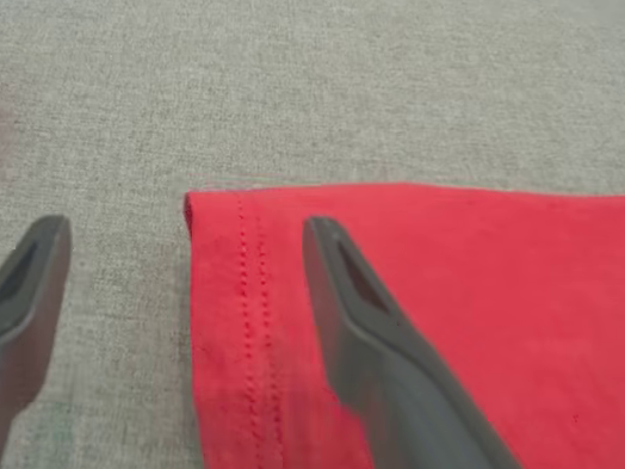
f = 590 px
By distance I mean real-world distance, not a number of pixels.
Q: How far is pixel (456,292) away from pixel (592,100)? Roughly is fine.
A: 14cm.
Q: Pixel (255,368) is how far from the camera? Roughly is fine.
A: 13cm.
Q: Of pixel (456,292) and pixel (592,100), which is a longer way from the camera?
A: Pixel (592,100).
Q: Quick one: pixel (241,358) nearer the lens than pixel (94,92)? Write 1 for yes and 0 for no.
A: 1
Q: What's the z-distance of pixel (137,396) from the camera? Roughly is fine.
A: 14cm.
Q: I'm wondering how far pixel (137,396) is from pixel (255,368). Roughly is fine.
A: 3cm.
Q: Pixel (60,458) is how far from the camera? Roughly is fine.
A: 13cm.
